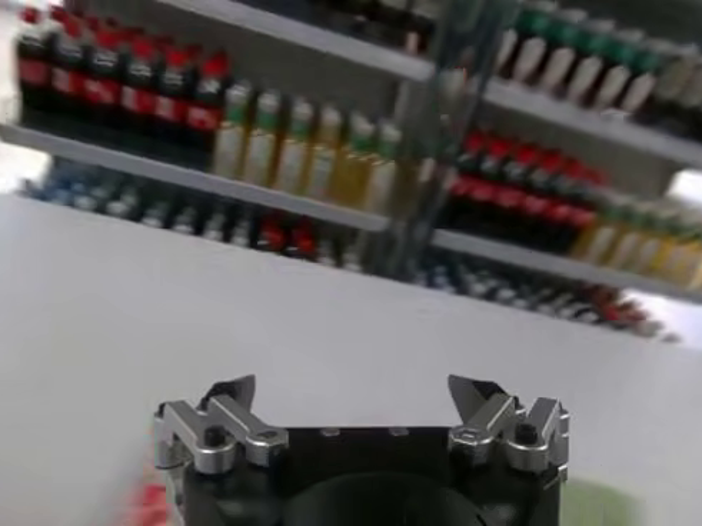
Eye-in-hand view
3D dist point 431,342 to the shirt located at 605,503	0.218 m
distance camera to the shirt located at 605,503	0.387 m
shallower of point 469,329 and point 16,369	point 16,369
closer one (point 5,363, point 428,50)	point 5,363
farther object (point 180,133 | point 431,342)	point 180,133
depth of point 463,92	0.952 m
